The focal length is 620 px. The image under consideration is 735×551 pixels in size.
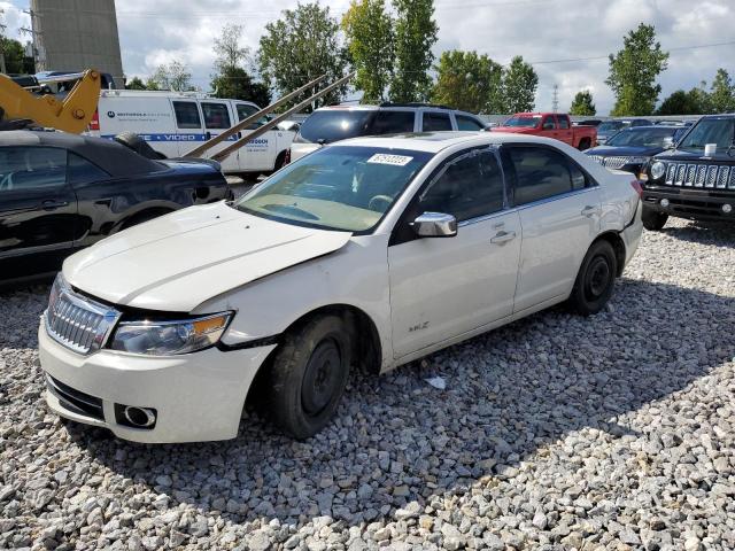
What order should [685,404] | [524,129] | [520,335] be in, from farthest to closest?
[524,129]
[520,335]
[685,404]

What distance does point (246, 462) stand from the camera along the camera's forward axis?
3191 mm

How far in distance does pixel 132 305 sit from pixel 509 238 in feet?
8.23

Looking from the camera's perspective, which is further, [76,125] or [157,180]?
[76,125]

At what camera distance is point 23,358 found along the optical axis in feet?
14.3

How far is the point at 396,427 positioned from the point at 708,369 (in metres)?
2.41

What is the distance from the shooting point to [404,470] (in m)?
3.17

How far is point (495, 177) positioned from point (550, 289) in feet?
3.47

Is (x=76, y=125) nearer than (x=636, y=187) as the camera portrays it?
No

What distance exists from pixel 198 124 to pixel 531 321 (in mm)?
10385

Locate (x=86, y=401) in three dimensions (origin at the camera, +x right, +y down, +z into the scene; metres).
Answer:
(-1.36, 0.61, 2.99)

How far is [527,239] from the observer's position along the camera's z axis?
440 cm

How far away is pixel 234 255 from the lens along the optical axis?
3252 millimetres

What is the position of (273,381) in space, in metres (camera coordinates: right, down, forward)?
(-0.47, 0.54, 3.11)

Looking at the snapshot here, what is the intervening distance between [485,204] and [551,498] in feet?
6.56

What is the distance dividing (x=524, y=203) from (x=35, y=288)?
4.73m

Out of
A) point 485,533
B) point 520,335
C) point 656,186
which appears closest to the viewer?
point 485,533

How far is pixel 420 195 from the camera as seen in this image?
3791mm

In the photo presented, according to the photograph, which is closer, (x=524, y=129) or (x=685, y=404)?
(x=685, y=404)

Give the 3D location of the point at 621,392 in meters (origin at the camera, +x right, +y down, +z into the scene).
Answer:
(1.66, 0.76, 4.03)

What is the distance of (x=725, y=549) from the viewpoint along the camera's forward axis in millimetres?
2607

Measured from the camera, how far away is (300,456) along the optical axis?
323 cm

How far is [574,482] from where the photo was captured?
307 cm
